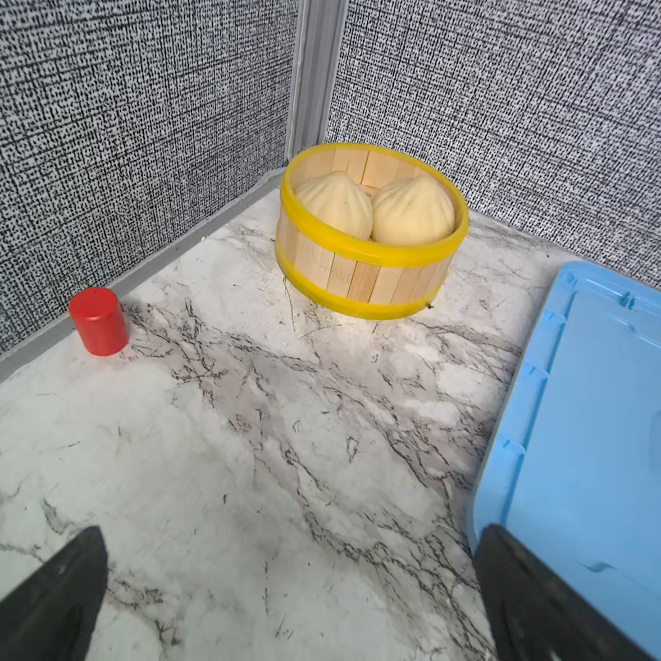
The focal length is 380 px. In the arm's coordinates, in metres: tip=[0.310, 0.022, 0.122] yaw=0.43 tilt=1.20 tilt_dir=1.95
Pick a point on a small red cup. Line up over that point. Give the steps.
Small red cup: pixel (97, 320)
Going straight down, the gripper lands at: (255, 619)
Error right in the image: about -0.111 m
Error up in the image: about 0.142 m
Image right, in the arm's axes = (cos(yaw), sin(yaw)) = (cos(0.43), sin(0.43)) = (0.909, 0.417)
Image up, in the arm's axes = (-sin(yaw), cos(yaw)) = (-0.417, 0.909)
Move = error right * image right + error up * image up = -0.111 * (0.909, 0.417) + 0.142 * (-0.417, 0.909) = (-0.160, 0.083) m
Goal = tip + move = (0.310, 0.022) + (-0.160, 0.083) = (0.150, 0.105) m
Distance to move = sqrt((-0.160)^2 + 0.083^2) = 0.180 m
Lined up before moving (within 0.02 m)? 0.180 >= 0.02, so no
